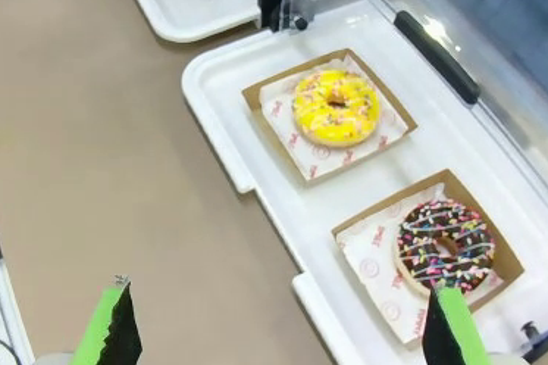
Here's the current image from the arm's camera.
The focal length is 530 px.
Width-wise, the yellow donut located at (335, 106) comes in at 9.0 centimeters.
